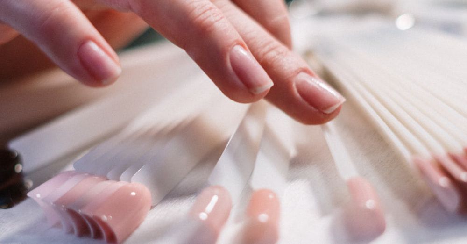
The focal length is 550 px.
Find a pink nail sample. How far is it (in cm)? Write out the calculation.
Location: (364, 210)
Edge pixels: (357, 176), (369, 238)
Apparent size = √((369 − 357)² + (238 − 176)²) = 63 px
Actual size ≈ 2.0 cm
Depth = focal length × actual size ÷ apparent size = 550 × 2.0 ÷ 63 = 17.5 cm
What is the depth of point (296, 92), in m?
0.234
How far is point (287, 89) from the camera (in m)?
0.236
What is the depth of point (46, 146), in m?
0.255
